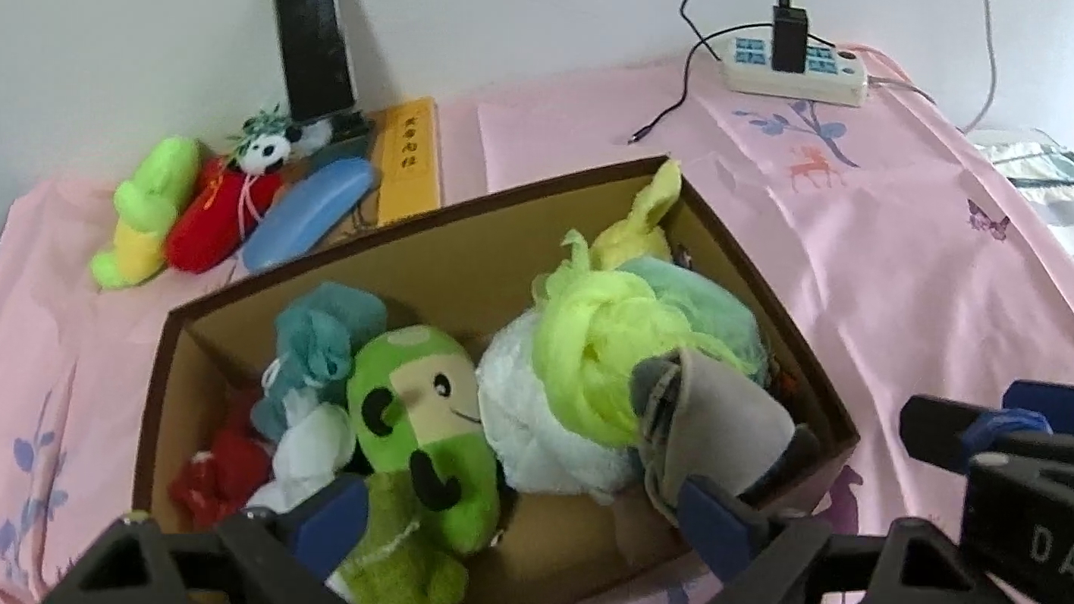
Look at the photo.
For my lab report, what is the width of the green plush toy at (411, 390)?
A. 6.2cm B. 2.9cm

A. 6.2cm

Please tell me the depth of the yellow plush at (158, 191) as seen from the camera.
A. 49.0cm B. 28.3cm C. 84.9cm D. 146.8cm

A. 49.0cm

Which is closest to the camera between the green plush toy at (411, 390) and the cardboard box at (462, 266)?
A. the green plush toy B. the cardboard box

A. the green plush toy

